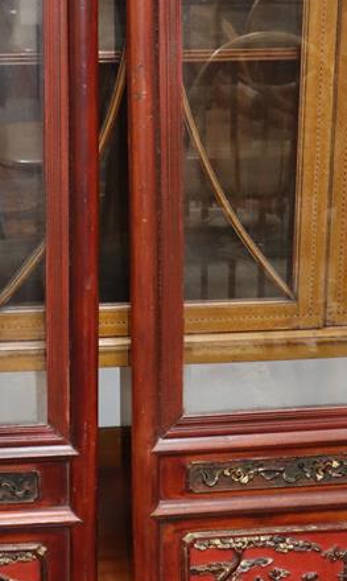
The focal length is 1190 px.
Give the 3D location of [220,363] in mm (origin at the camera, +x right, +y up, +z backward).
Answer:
(75, -115, -1907)

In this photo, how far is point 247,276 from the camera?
1.90 metres

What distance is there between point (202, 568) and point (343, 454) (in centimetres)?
29

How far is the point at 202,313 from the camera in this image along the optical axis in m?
1.89

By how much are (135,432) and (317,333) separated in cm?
33

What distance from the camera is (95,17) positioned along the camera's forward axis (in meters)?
1.73

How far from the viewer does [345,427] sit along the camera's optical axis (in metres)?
1.93

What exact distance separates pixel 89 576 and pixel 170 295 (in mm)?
463

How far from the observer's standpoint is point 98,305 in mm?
1855

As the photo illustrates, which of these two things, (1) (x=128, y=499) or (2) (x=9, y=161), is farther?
(1) (x=128, y=499)

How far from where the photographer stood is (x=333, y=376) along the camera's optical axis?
6.37 ft

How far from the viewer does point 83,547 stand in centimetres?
190

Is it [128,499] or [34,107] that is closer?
[34,107]

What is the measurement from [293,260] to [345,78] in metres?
0.30

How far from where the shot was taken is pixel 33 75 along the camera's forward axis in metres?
1.77

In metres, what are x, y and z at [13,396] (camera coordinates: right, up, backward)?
(-0.25, -0.17, -1.87)

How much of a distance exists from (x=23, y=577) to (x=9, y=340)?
378 millimetres

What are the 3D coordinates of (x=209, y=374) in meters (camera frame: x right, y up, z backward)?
(0.06, -0.13, -1.91)

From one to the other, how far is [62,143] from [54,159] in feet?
0.09

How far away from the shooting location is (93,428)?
73.2 inches
